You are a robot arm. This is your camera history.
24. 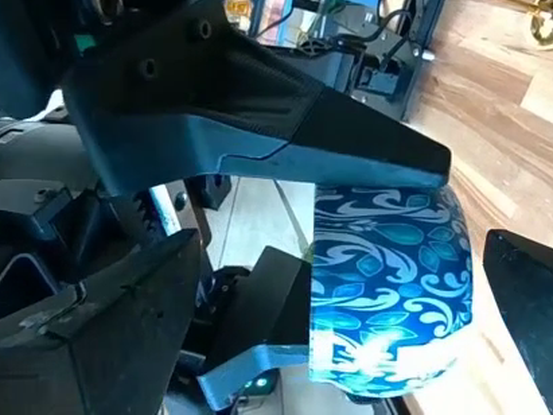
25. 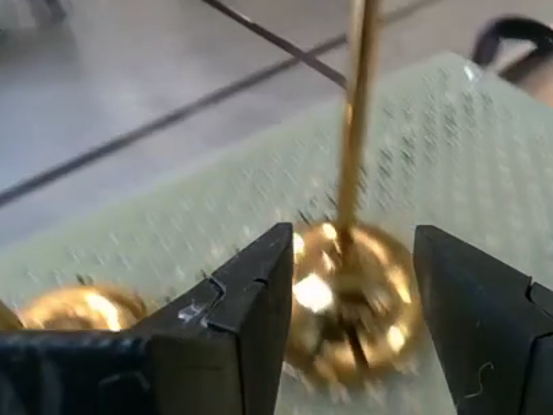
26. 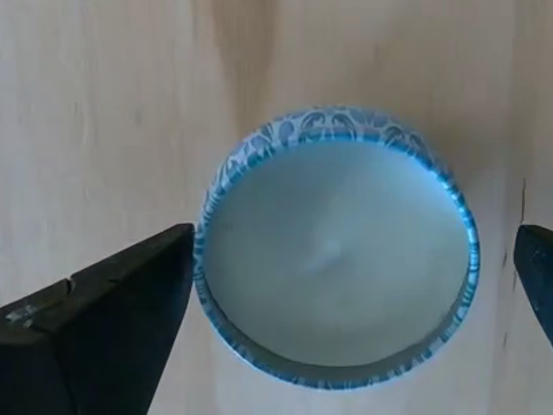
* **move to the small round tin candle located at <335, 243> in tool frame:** left by 6 mm; up by 9 mm; back by 11 mm
